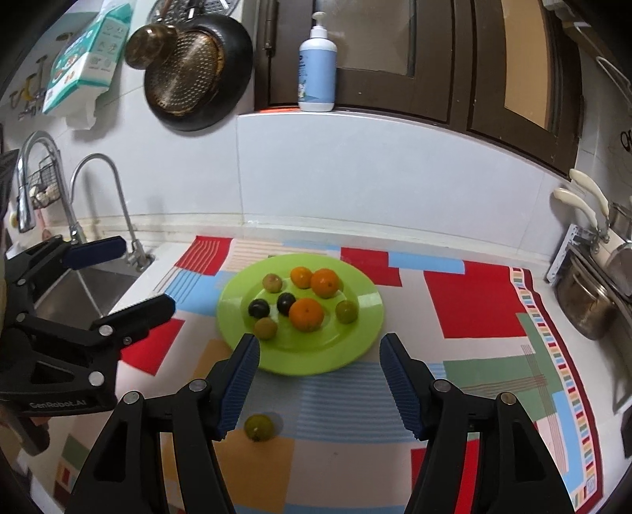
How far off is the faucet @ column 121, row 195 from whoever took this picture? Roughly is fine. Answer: Somewhere near 0.32 metres.
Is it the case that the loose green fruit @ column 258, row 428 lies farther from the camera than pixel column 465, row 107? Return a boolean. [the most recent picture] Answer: False
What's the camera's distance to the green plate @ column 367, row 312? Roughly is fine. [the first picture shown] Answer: 0.30 metres from the camera.
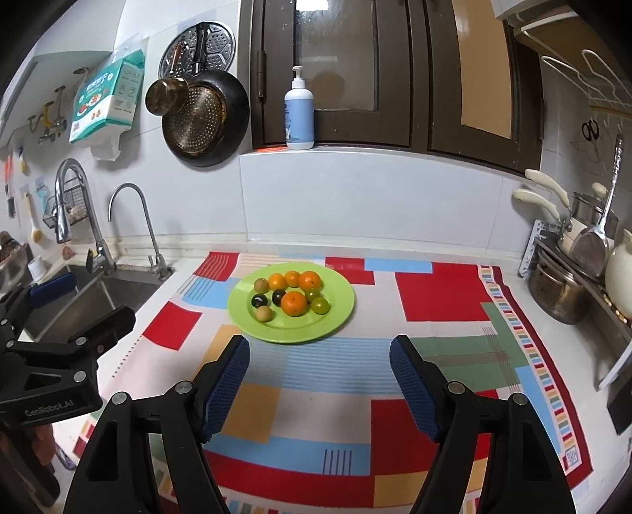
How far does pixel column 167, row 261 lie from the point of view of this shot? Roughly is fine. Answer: 0.57 metres, roughly.
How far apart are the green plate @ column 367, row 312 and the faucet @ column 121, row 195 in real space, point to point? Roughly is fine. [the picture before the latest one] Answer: roughly 0.46 metres
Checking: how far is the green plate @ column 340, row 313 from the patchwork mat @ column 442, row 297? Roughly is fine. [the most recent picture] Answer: 0.22 metres
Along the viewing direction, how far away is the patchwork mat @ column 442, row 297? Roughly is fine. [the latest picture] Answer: The patchwork mat @ column 442, row 297 sits about 0.43 metres away.
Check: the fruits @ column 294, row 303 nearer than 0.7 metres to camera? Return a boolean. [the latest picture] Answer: True
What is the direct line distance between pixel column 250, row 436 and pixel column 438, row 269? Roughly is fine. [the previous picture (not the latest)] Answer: About 0.39 metres.
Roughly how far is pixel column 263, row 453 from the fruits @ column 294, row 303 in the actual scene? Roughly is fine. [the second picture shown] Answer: About 0.23 metres apart.
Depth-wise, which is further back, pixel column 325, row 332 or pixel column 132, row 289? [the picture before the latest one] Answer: My answer is pixel column 132, row 289.
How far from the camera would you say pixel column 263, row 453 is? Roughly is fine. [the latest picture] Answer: Its depth is about 0.20 metres.
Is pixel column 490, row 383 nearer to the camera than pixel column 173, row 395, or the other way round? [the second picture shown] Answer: Should be pixel column 173, row 395.
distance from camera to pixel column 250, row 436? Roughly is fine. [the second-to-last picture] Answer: I'd estimate 0.17 metres.
